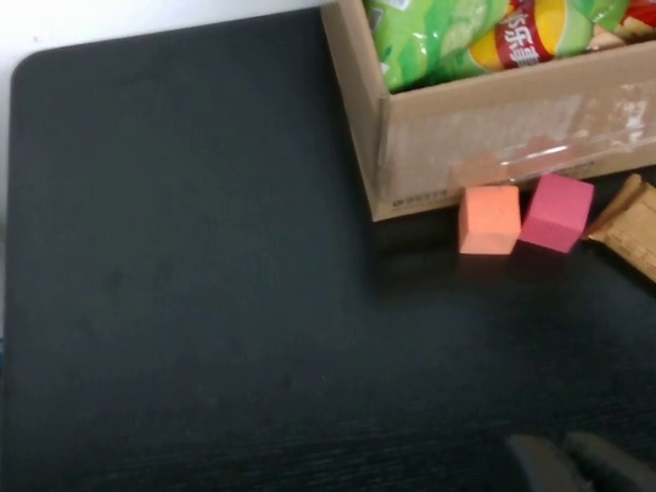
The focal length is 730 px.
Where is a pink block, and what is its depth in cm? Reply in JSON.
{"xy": [556, 218], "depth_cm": 50.6}
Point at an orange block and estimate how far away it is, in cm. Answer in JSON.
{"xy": [489, 213], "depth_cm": 51.2}
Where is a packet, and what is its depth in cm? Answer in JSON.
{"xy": [627, 225], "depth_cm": 51.5}
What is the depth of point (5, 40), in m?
0.642
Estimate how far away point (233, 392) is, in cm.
51.1
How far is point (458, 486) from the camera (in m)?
0.470
